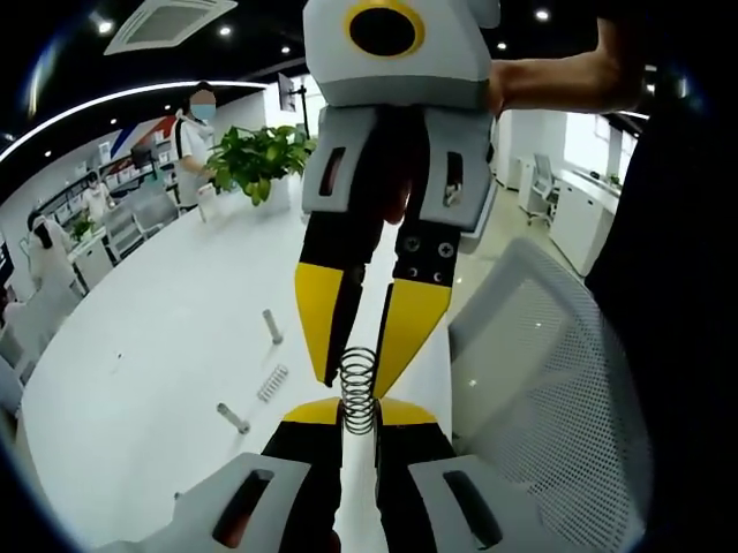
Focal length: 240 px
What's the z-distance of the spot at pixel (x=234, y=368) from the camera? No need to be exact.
The camera is 0.30 metres from the spot at pixel (x=234, y=368).
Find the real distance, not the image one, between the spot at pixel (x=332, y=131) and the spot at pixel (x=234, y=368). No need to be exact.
Best guess: 0.32 metres.
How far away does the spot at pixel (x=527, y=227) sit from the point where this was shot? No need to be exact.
It's roughly 2.45 metres from the lens.
